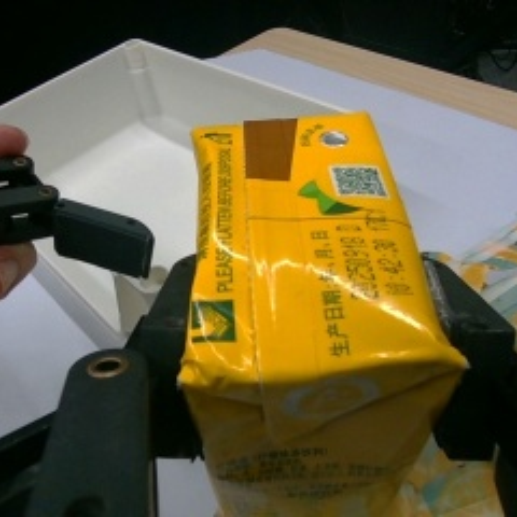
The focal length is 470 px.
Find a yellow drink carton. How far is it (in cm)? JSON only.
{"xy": [322, 365], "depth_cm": 6.1}
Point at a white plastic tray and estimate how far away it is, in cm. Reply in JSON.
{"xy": [110, 117], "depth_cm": 49.1}
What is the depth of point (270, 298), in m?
0.07
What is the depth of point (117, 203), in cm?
42.8
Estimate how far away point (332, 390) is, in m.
0.06
